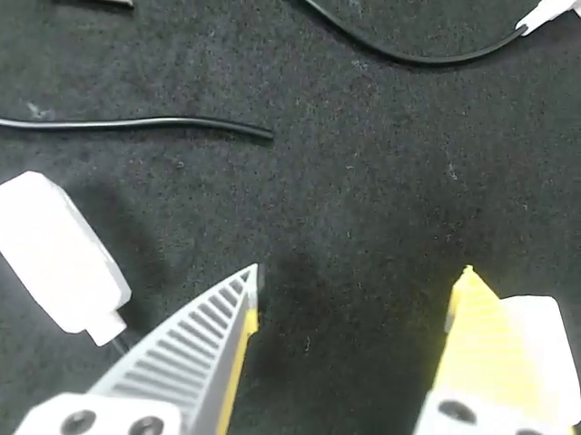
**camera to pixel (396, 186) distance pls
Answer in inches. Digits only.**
7.1

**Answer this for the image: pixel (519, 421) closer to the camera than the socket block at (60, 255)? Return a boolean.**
True

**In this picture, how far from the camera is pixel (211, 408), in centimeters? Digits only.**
8.5

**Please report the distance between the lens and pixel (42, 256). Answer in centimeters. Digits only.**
12.4

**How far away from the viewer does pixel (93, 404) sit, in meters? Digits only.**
0.073

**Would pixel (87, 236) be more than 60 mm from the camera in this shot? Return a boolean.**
True

